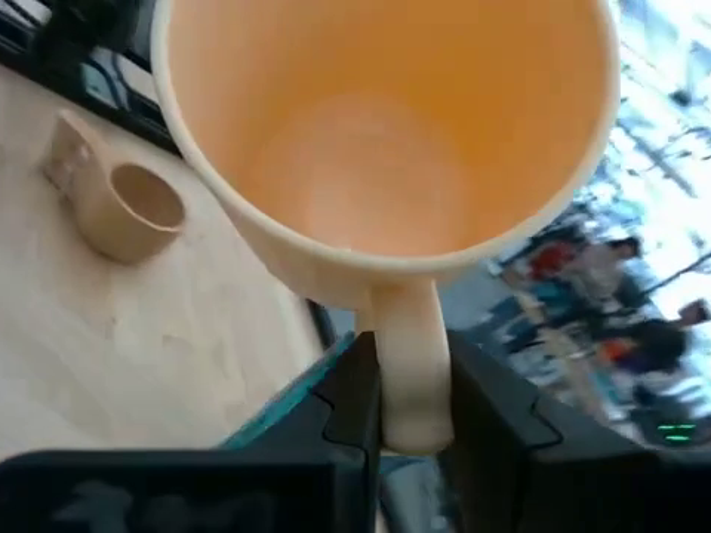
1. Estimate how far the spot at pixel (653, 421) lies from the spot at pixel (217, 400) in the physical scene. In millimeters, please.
My estimate is 3110 millimeters.
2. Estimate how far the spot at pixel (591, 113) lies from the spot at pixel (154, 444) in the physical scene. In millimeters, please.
My estimate is 339 millimeters.
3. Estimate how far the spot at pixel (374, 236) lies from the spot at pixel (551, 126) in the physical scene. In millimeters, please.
My estimate is 59 millimeters.
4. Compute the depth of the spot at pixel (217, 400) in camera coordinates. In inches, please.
Depth: 18.1 inches.
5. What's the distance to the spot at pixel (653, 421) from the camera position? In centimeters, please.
Somewhere near 279.0 centimeters.
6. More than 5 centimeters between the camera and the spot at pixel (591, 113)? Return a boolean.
True
